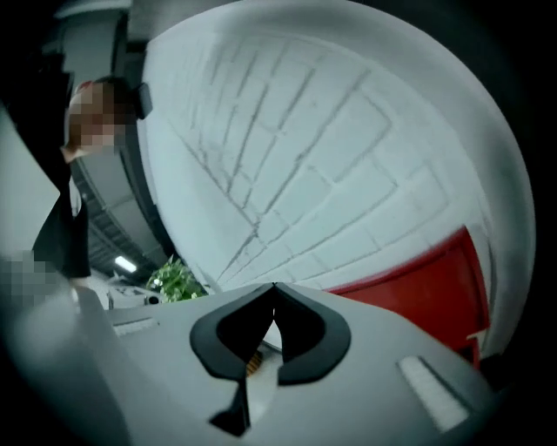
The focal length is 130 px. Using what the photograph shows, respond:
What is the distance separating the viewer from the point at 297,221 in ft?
0.872

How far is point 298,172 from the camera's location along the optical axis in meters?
0.216

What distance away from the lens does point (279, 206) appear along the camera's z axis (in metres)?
0.276

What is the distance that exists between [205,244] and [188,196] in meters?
0.304

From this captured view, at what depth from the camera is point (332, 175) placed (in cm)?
18.6

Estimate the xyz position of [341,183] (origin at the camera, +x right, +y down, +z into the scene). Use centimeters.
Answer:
(9.5, -5.8, 18.4)

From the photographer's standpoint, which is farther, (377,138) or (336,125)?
(336,125)

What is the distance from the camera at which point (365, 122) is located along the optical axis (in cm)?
12.6

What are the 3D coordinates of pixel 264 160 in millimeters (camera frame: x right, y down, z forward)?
(-29, -120, 245)

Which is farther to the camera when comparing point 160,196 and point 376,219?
point 160,196

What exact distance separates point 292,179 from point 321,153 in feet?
0.226

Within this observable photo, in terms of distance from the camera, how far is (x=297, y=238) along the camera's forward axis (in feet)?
0.937

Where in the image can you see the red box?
[419,287]

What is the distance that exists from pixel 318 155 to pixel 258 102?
153 millimetres

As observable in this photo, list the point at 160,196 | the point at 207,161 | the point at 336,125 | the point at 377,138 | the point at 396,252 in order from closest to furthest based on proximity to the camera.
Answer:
the point at 377,138
the point at 336,125
the point at 396,252
the point at 207,161
the point at 160,196

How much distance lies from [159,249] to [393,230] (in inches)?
186.40

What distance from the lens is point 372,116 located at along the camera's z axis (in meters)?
0.118

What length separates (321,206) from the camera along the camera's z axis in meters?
0.221
